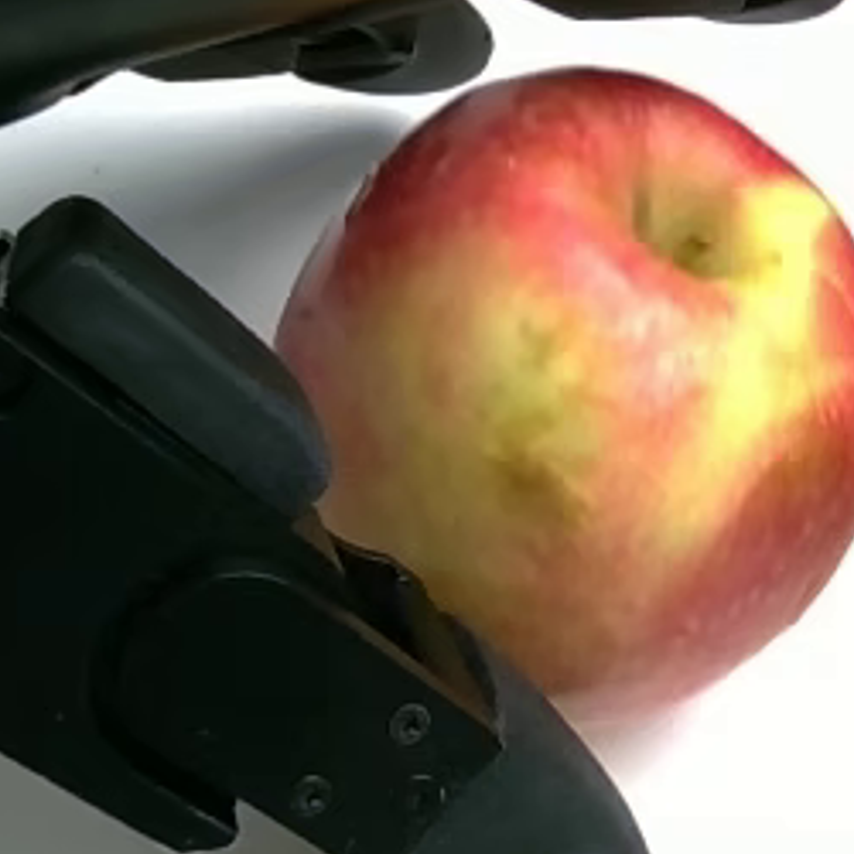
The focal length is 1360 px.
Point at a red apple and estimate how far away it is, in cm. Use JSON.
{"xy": [582, 339], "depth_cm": 11.9}
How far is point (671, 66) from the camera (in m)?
0.286
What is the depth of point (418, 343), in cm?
12.1
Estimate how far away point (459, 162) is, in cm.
12.9
